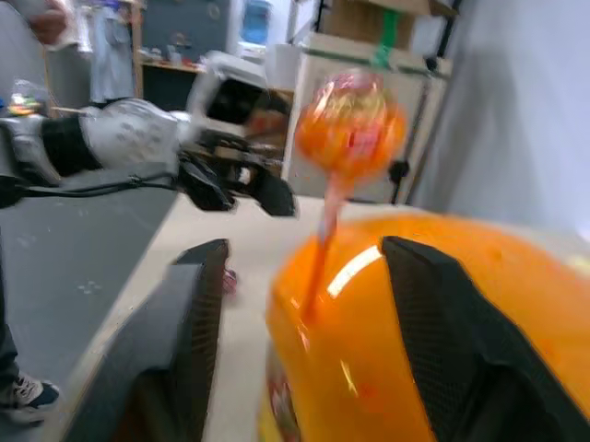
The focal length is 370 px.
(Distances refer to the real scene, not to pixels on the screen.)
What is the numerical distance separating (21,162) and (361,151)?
0.320m

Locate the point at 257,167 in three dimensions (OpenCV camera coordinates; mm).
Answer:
(-25, -42, 288)

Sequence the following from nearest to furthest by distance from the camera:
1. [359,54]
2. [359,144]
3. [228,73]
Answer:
1. [359,144]
2. [228,73]
3. [359,54]

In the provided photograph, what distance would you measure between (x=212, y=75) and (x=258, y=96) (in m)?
0.037

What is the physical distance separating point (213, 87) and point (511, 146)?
3.161 ft

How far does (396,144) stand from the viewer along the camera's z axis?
4.98 inches

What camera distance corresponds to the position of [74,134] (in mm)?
316

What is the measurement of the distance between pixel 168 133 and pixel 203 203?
0.091 meters

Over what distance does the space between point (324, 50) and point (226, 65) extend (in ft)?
2.422

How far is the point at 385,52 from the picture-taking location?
3.040ft

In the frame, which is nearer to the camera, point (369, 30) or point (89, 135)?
point (89, 135)

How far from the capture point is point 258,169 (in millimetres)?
288

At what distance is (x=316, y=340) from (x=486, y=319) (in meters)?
0.074

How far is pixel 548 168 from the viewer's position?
847 mm

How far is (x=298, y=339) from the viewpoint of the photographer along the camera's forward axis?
136 mm

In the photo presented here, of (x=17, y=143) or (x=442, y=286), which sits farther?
(x=17, y=143)

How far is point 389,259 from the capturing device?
10.4cm

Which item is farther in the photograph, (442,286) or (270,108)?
(270,108)

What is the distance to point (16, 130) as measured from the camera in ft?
1.015

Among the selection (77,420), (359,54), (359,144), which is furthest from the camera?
(359,54)

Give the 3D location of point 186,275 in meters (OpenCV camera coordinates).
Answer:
(-0.021, 0.012, 0.075)

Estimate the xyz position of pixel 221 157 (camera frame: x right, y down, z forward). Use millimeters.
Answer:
(-54, -50, 287)

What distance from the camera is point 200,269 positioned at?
3.05 inches
